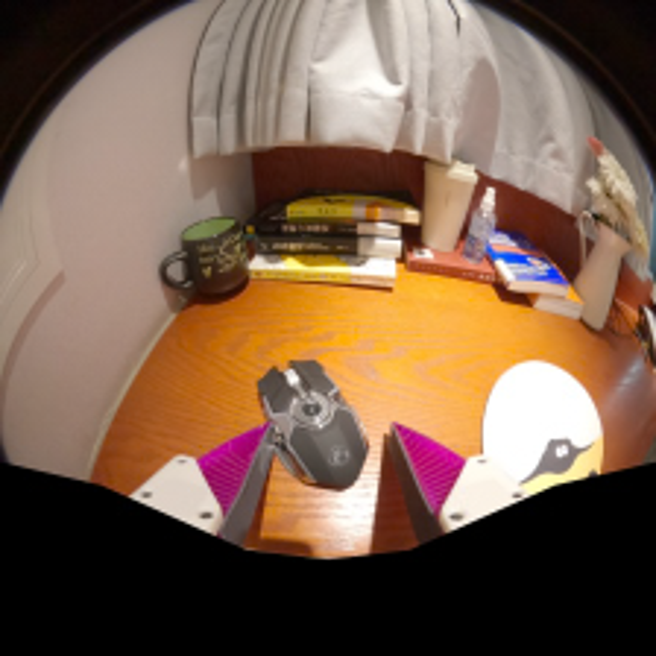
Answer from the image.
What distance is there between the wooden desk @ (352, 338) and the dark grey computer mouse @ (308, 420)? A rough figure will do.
Approx. 13 centimetres
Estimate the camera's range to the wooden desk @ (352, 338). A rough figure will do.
Approx. 29 centimetres
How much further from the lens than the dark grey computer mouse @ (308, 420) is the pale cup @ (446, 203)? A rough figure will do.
Approx. 17 centimetres
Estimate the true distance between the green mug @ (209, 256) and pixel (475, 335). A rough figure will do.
Approx. 35 centimetres
